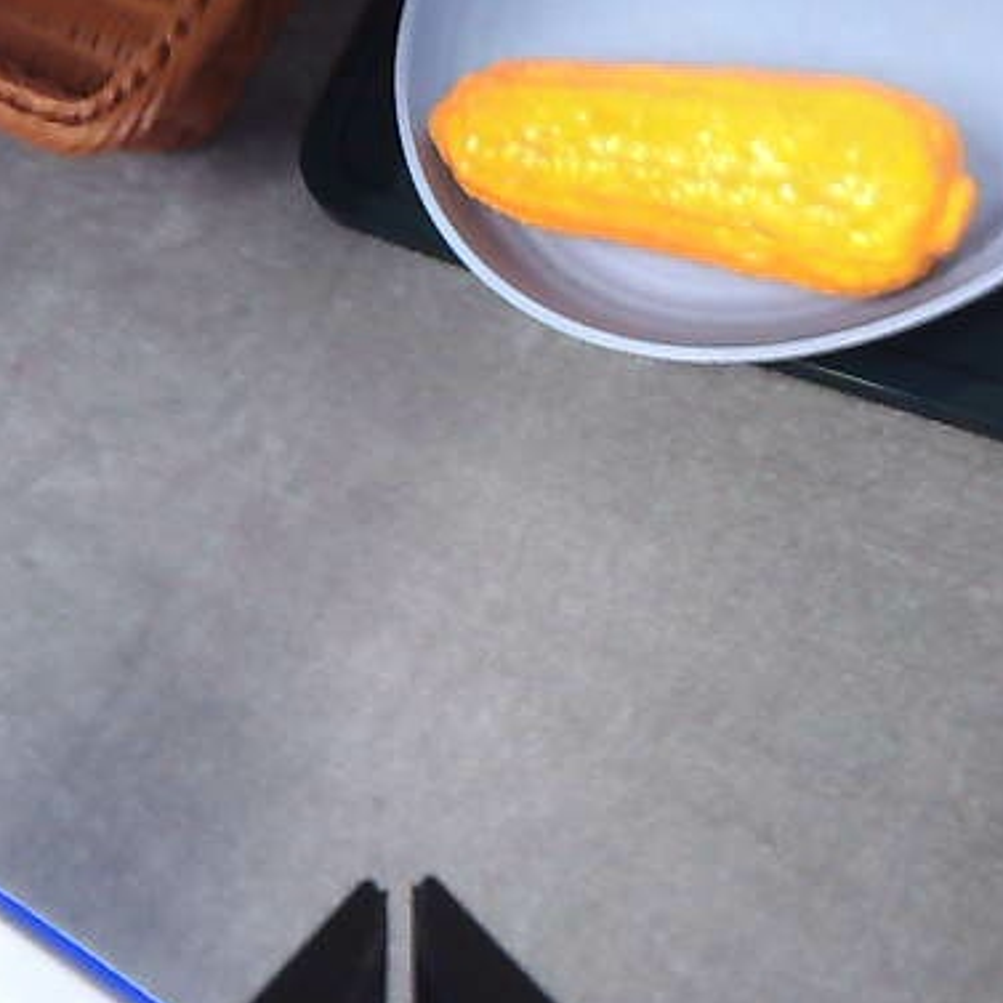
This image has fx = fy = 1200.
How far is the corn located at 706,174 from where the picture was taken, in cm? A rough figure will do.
28 cm
